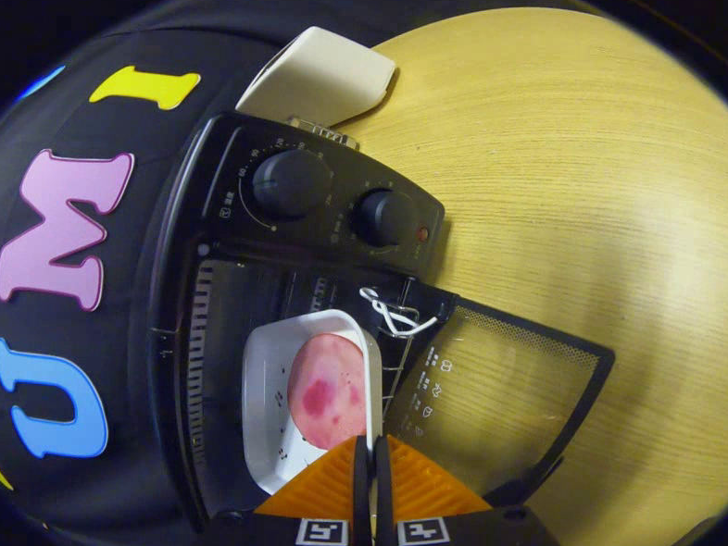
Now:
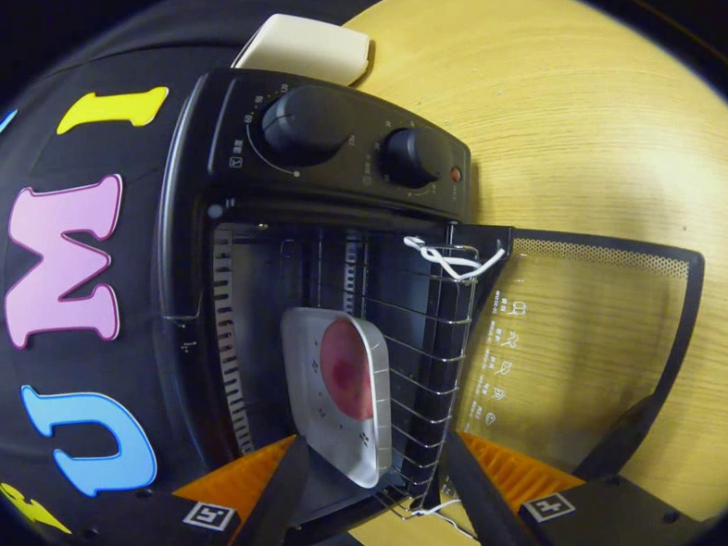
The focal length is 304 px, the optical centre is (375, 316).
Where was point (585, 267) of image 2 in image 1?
[516, 339]
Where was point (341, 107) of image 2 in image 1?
[321, 174]
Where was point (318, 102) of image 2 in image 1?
[301, 169]
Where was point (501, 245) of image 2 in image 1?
[442, 309]
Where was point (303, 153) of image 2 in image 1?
[280, 215]
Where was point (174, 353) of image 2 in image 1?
[153, 356]
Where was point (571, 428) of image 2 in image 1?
[479, 472]
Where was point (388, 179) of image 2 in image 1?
[354, 238]
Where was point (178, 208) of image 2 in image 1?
[173, 246]
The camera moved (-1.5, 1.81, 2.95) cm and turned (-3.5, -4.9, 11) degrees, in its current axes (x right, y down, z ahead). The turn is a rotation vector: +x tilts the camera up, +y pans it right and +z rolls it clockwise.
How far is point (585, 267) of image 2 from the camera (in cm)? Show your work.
In image 1: (516, 339)
Lens distortion: too large to triangulate
Depth ≈ 15.4 cm
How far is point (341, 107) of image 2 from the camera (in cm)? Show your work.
In image 1: (321, 174)
Lens distortion: too large to triangulate
Depth ≈ 9.7 cm
